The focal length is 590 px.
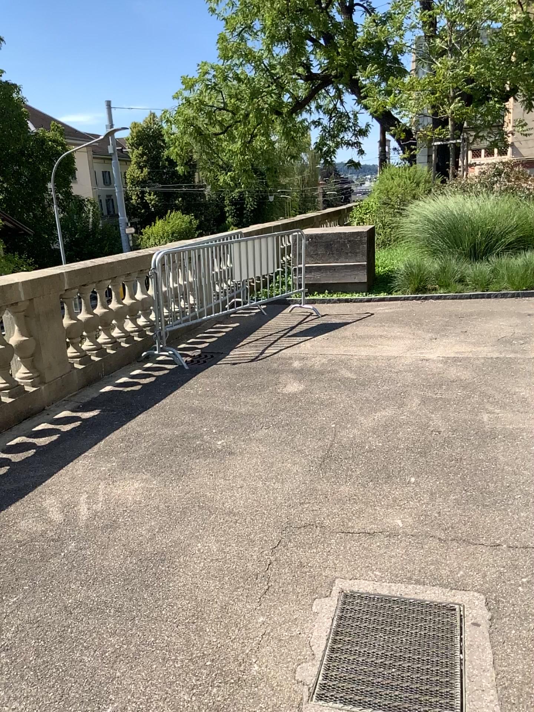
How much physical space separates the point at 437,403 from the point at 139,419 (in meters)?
2.19

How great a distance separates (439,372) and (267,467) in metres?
2.08

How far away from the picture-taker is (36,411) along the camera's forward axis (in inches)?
190

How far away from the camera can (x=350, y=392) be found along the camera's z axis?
469 centimetres

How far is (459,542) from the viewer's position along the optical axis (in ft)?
8.43

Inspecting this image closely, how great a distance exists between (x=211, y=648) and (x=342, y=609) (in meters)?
0.50

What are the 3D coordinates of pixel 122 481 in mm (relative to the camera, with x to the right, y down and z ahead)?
(-838, 777, 3459)

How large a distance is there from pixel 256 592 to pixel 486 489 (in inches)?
52.5

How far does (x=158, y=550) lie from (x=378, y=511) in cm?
106

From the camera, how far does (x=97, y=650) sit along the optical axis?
7.00 ft

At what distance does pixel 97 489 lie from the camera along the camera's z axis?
11.1 feet

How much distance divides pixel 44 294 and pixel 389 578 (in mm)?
3666

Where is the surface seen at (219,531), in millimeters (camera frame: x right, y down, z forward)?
(-221, 878, 2840)

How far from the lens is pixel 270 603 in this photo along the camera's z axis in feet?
7.54

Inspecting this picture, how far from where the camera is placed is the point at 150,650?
6.92ft

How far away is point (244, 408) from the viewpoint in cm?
452

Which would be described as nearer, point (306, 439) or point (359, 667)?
point (359, 667)

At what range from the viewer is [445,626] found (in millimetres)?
2092

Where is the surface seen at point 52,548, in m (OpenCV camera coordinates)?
(-1.02, 0.95, 2.82)
